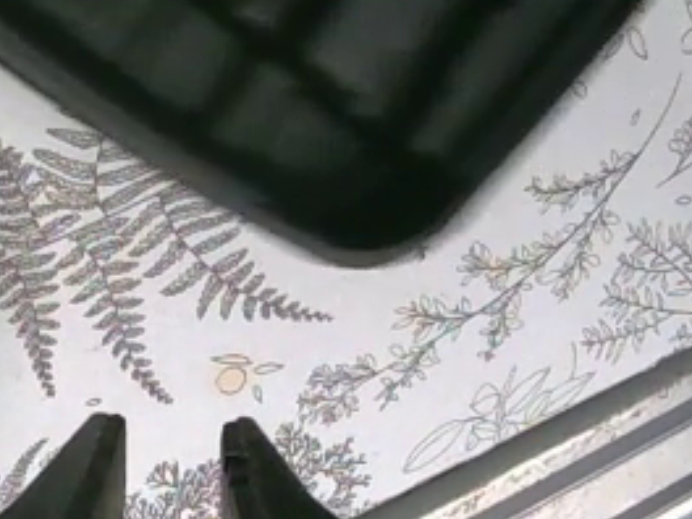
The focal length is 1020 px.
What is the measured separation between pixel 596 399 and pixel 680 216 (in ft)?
0.186

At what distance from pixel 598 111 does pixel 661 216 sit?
0.138ft

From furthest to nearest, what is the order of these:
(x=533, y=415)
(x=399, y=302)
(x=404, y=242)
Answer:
(x=533, y=415) → (x=399, y=302) → (x=404, y=242)

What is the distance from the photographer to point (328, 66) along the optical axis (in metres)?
0.190

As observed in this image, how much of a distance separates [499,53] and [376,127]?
0.097 feet

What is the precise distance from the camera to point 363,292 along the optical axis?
24.8 cm

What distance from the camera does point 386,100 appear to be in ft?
0.652

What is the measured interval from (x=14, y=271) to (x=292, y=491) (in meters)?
0.109

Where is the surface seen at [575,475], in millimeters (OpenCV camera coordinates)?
(67, 65, 313)

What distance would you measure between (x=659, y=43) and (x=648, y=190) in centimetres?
3.9

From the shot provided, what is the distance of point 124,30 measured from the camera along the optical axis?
0.169 meters

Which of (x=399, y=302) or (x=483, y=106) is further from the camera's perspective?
(x=399, y=302)

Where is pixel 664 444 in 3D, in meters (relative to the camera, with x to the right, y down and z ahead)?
(0.097, 0.057, 0.329)

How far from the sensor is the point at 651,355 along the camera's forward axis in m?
0.311

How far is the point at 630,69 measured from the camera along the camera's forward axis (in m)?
0.268

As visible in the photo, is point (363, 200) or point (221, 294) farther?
point (221, 294)

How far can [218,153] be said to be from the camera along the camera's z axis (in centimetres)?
18.4

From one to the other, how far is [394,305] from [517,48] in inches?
2.84

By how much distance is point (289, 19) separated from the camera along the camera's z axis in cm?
18.4

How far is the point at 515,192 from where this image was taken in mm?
262

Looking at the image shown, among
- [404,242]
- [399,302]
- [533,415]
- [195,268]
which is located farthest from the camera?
[533,415]

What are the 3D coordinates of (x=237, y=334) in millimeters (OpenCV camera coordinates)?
(-25, 17, 233)
